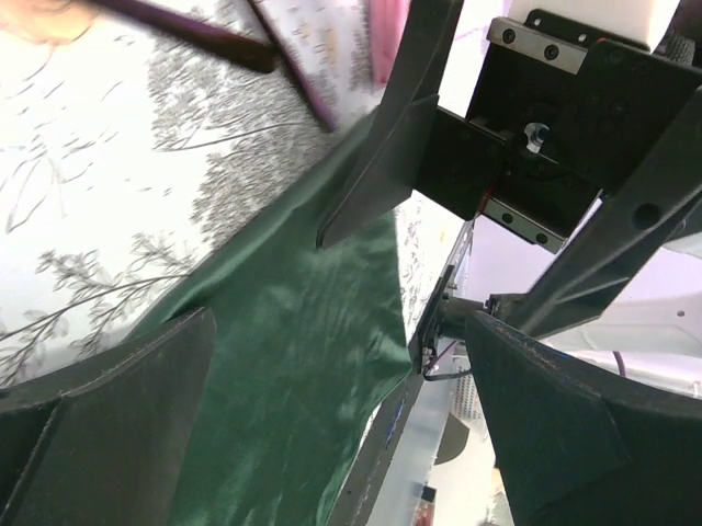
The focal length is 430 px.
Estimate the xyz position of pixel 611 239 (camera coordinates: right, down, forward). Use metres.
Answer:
(0.096, -0.010, 0.151)

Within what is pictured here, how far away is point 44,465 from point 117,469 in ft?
0.080

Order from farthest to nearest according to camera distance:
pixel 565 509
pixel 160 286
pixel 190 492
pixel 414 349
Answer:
pixel 414 349, pixel 190 492, pixel 160 286, pixel 565 509

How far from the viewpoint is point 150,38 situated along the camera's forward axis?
11.7cm

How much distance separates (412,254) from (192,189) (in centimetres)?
32.9

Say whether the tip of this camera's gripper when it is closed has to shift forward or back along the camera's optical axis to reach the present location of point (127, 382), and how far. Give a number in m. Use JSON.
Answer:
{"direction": "back", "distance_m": 0.058}

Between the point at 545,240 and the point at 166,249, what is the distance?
0.177m

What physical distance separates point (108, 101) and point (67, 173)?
0.022 m

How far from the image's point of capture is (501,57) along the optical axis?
7.73 inches

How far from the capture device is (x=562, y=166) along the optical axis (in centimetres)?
18.6

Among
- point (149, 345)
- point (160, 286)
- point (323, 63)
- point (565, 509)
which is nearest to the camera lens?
point (565, 509)

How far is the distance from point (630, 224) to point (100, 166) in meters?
0.169

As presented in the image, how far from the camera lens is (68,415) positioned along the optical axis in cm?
7.2

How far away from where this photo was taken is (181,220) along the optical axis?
140mm

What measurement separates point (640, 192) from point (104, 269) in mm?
173

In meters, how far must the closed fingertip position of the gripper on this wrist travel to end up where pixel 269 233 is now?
0.055

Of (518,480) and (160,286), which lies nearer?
(518,480)

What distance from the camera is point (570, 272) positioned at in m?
0.155

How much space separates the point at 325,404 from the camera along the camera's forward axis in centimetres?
27.6

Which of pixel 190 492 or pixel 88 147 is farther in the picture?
pixel 190 492

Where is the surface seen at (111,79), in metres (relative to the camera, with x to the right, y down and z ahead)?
(-0.059, -0.048, 0.109)

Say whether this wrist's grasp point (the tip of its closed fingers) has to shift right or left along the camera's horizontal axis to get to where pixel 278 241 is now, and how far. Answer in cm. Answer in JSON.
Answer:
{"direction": "left", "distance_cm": 2.7}

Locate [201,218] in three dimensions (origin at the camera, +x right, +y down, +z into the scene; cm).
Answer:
(-4.9, -1.7, 14.8)

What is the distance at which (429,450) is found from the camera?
860 millimetres

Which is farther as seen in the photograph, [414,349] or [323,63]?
[414,349]

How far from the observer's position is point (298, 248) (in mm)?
210

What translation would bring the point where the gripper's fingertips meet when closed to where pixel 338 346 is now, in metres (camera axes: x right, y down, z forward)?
(-0.001, 0.035, 0.135)
